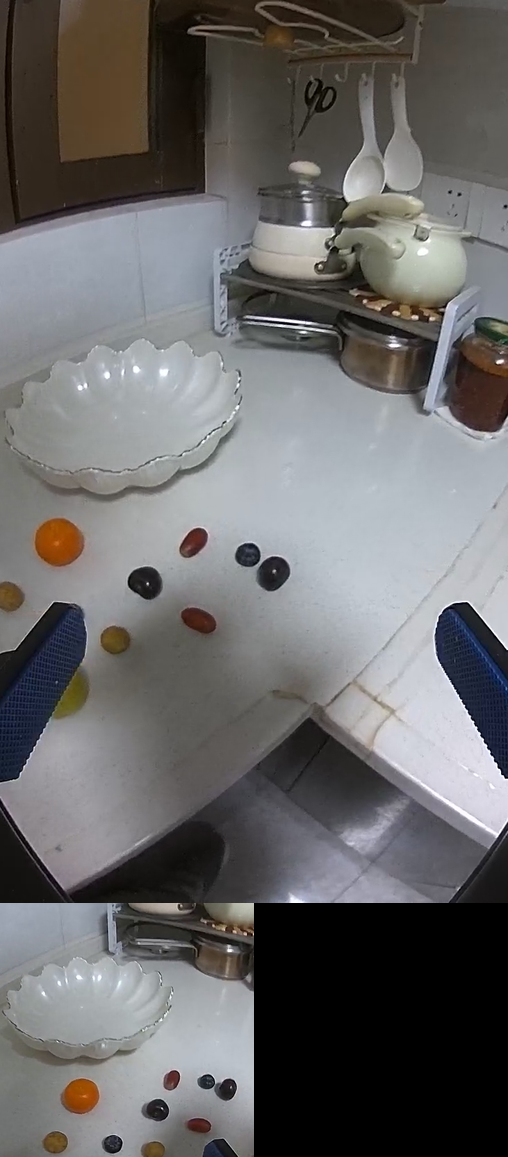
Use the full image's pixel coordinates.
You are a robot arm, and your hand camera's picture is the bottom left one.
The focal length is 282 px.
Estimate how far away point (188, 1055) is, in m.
0.43
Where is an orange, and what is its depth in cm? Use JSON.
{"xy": [79, 1095], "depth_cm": 34.5}
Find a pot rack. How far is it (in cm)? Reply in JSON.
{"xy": [190, 925], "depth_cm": 55.3}
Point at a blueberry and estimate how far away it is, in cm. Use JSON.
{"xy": [112, 1143], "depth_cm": 31.3}
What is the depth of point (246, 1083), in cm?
37.6
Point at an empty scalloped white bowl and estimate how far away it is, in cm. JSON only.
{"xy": [90, 1003], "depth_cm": 54.2}
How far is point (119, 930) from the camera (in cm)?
69.5
